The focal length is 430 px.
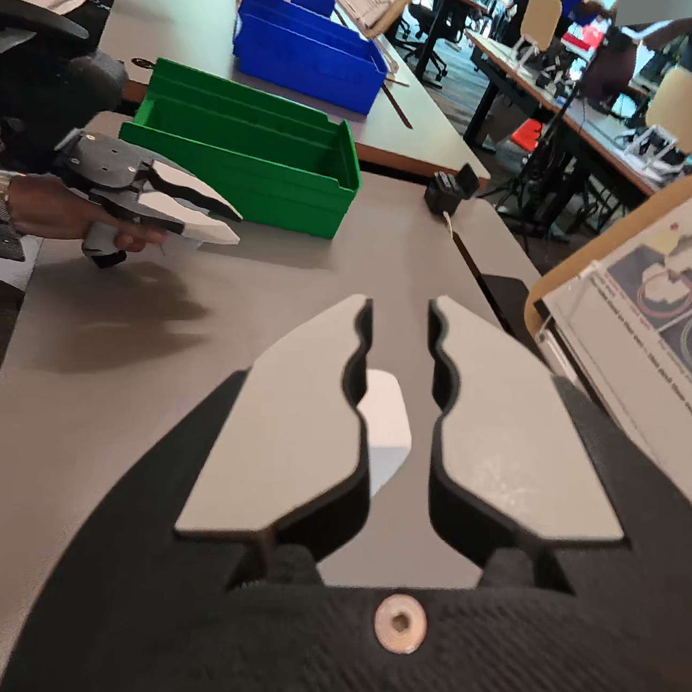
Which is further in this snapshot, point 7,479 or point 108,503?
point 7,479

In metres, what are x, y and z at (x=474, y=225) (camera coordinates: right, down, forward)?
(0.268, -0.251, 0.840)

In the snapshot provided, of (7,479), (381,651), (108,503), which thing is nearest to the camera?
(381,651)

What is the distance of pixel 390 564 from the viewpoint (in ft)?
1.238

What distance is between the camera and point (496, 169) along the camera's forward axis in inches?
126.17

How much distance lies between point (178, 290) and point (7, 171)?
6.61 inches

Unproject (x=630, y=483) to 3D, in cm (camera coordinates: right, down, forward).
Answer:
(4.8, 2.3, 6.8)

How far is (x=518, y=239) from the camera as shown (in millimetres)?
2433

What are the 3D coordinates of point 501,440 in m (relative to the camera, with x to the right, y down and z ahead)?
(0.029, 0.017, 0.078)

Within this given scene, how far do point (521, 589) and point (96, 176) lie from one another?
17.18 inches

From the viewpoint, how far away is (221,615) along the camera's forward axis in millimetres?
55

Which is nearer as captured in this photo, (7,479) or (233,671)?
(233,671)

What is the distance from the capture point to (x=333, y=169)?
713 mm

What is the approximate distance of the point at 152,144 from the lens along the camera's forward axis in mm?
519

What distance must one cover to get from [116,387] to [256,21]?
2.321 ft

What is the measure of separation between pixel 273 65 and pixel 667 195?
29.69 inches

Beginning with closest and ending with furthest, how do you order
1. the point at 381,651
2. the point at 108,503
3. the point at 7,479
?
the point at 381,651 → the point at 108,503 → the point at 7,479

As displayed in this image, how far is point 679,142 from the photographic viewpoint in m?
1.579

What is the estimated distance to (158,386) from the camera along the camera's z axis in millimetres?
424

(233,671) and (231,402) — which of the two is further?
(231,402)

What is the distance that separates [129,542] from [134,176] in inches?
16.51

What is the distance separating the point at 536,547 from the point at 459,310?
0.067 metres

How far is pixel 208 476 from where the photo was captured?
77mm
